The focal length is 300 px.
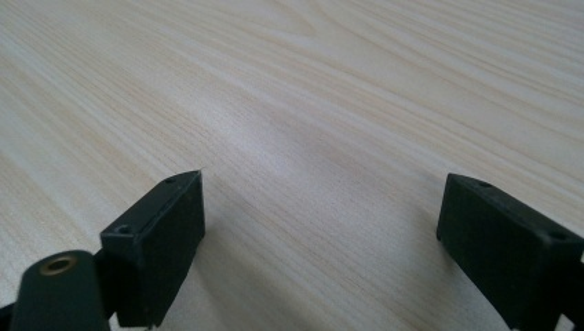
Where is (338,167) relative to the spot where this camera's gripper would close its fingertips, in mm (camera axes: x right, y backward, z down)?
(9, -4, -6)

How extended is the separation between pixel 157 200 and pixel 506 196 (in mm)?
82

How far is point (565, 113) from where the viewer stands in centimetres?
12.8

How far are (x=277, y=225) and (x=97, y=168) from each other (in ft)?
0.245

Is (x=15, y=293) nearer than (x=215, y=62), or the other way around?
(x=15, y=293)

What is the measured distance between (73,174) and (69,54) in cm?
7.2

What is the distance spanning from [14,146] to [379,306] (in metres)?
0.152

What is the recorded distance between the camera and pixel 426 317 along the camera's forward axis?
9.1 cm

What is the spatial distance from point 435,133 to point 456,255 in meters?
0.057

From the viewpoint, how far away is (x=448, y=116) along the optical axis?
128mm

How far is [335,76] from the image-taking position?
0.140 meters

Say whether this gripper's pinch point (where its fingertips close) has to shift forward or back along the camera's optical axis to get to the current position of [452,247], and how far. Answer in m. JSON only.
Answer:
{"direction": "back", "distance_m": 0.024}

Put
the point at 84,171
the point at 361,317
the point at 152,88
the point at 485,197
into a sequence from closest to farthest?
1. the point at 485,197
2. the point at 361,317
3. the point at 84,171
4. the point at 152,88

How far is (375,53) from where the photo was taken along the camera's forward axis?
147mm

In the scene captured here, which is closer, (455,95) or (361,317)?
(361,317)

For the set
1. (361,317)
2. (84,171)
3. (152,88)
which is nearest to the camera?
(361,317)

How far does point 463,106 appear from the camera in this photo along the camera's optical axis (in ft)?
0.429

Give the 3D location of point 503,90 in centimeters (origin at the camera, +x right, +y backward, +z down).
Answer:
(9.7, -13.5, -3.4)

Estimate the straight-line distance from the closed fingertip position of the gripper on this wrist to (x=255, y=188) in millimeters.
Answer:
22

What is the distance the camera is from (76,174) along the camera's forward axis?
0.379ft

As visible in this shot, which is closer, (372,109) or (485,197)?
(485,197)

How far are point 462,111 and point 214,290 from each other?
4.82 inches

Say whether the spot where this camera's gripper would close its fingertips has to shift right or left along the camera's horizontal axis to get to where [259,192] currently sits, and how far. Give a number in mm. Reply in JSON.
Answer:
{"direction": "left", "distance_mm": 21}

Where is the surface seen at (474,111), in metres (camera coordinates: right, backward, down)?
(0.080, -0.130, -0.024)

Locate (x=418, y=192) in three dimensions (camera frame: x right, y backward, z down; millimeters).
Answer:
(47, -111, 10)

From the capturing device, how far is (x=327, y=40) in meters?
0.152

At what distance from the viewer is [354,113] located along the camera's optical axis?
0.129m
